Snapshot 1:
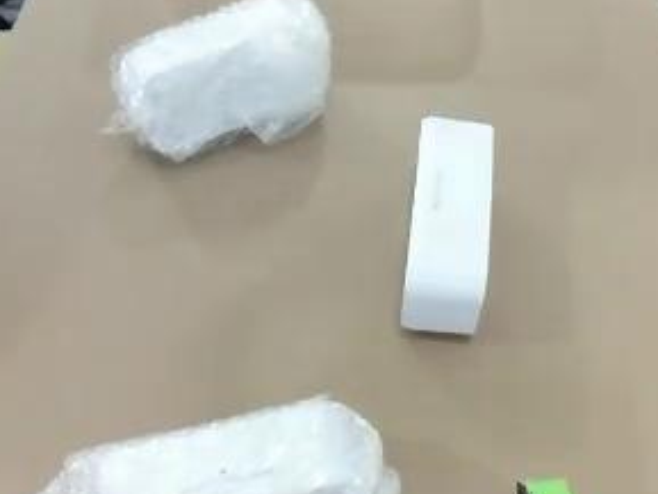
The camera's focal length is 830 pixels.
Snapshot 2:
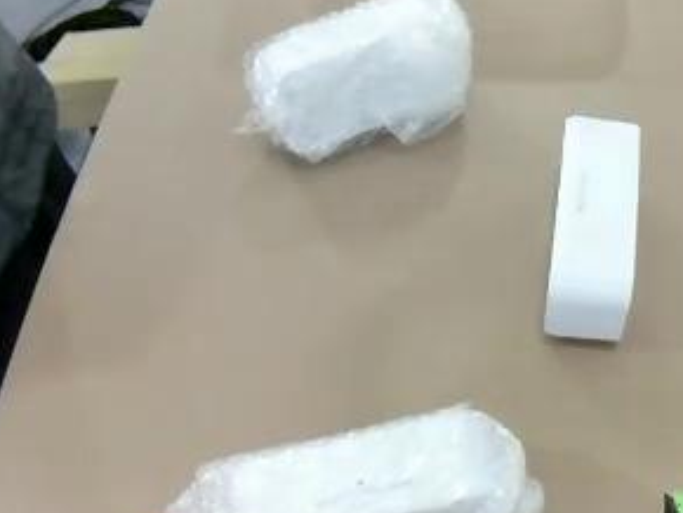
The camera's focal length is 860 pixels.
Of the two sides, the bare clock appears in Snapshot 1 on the right.
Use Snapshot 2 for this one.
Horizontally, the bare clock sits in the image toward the right.
